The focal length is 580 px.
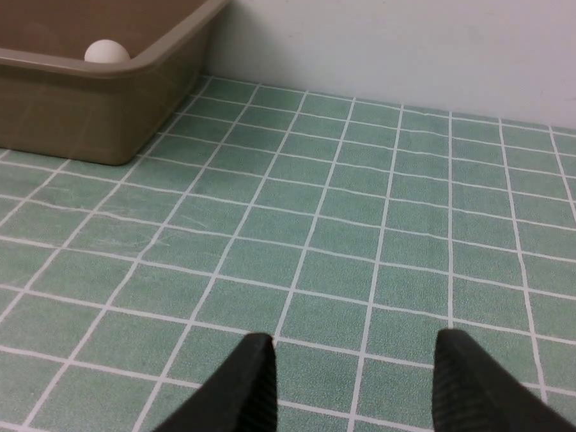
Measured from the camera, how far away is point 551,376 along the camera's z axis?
0.987 feet

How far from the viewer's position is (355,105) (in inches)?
22.37

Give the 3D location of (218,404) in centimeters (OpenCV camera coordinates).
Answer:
(-1.0, 2.8, 8.7)

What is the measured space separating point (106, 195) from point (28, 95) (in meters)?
0.080

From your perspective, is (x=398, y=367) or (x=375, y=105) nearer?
(x=398, y=367)

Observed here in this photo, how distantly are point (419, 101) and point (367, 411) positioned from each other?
1.222 ft

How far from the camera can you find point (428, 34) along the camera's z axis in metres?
0.533

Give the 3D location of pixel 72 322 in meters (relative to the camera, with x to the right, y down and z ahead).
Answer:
(-0.114, 0.057, 0.319)

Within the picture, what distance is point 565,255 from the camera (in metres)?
0.390

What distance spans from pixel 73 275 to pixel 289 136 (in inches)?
8.92

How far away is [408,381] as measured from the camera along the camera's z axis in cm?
29.5

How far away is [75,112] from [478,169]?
0.313m

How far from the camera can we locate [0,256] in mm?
360

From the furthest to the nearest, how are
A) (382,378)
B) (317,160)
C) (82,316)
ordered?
(317,160) > (82,316) > (382,378)

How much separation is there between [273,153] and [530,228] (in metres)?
0.209

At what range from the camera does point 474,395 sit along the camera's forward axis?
0.283ft

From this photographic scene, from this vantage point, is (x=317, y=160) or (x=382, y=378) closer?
(x=382, y=378)

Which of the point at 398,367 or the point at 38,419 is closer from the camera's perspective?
the point at 38,419

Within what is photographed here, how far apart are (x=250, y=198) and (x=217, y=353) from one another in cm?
14.7

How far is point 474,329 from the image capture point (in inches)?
12.89

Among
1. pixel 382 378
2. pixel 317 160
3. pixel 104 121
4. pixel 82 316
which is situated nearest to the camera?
pixel 382 378

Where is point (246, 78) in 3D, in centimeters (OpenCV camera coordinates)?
(-4.2, -14.0, 59.7)

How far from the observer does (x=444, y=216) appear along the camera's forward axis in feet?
1.380
